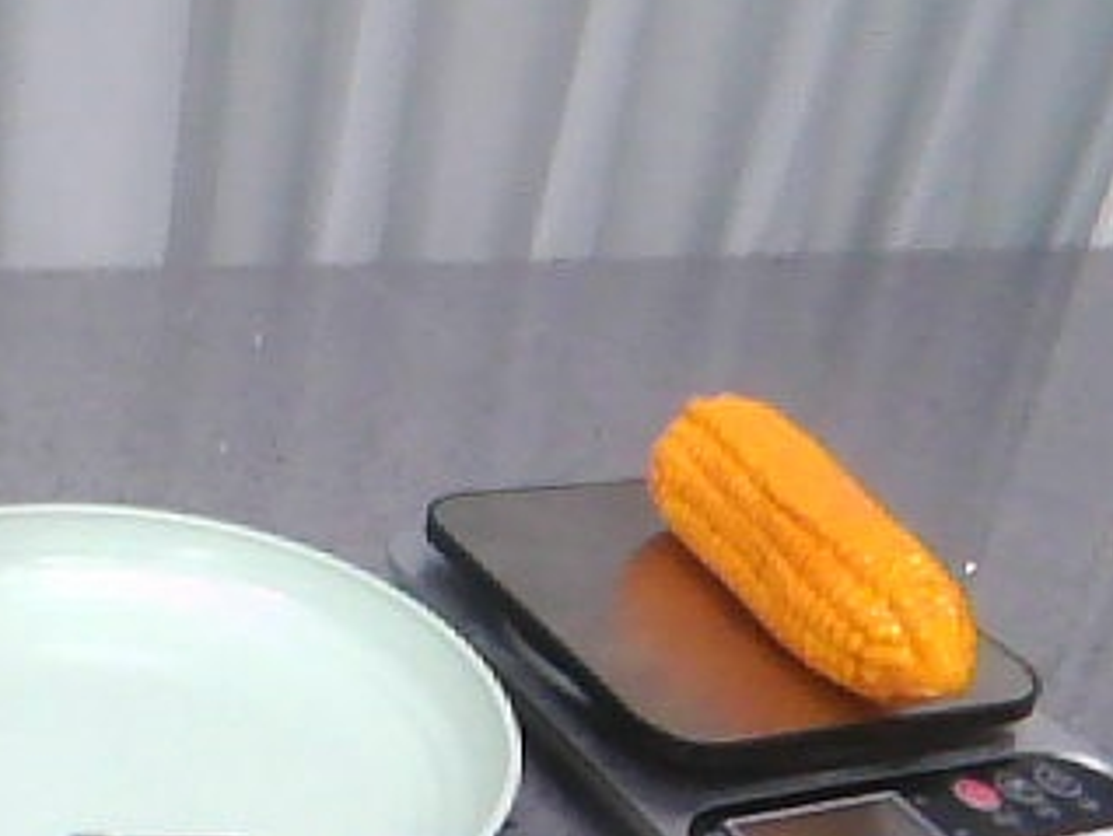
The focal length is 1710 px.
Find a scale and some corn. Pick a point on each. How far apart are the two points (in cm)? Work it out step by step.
Scale: pixel (845, 827), depth ≈ 42.5 cm
Corn: pixel (761, 501), depth ≈ 49.4 cm
Offset in the image plane ≈ 8.3 cm
Depth offset = 49.4 - 42.5 = 6.9 cm
Distance = √(offset in the image plane² + depth offset²) = √(8.3² + 6.9²) = 10.8 cm
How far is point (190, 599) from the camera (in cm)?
50.1
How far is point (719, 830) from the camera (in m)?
0.42
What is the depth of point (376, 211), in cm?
83.5
